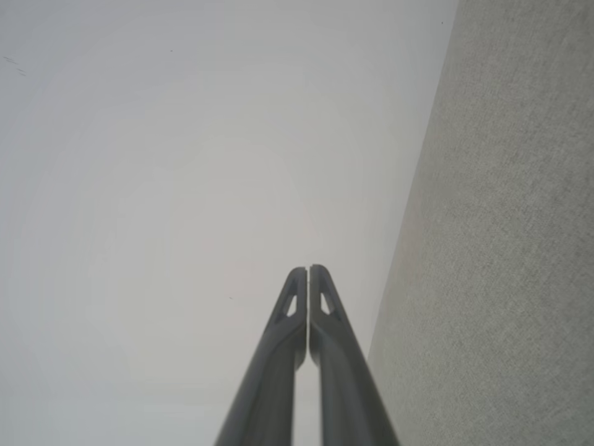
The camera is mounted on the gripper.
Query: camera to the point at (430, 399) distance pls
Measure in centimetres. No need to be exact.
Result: Approximately 29 centimetres
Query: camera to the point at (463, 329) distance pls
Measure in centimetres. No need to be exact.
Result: Approximately 24 centimetres
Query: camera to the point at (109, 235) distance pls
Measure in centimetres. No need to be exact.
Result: Approximately 55 centimetres
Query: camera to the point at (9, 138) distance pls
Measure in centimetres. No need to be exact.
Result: Approximately 47 centimetres
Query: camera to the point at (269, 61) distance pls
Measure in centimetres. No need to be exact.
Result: Approximately 44 centimetres
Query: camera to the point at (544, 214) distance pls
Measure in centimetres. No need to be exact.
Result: Approximately 16 centimetres
